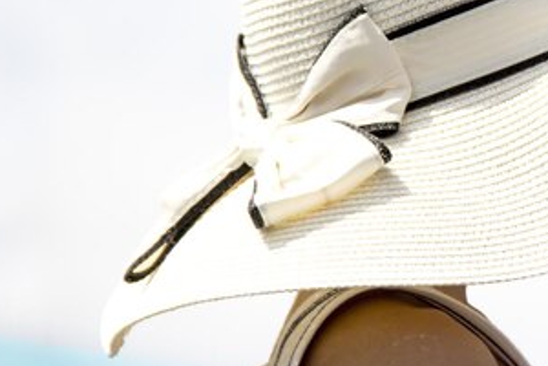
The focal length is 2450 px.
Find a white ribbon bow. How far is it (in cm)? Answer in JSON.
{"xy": [326, 125], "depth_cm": 126.7}
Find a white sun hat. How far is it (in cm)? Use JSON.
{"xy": [474, 94], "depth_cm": 129.5}
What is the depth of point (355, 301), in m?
1.263
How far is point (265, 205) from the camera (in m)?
1.242
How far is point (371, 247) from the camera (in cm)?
121.2
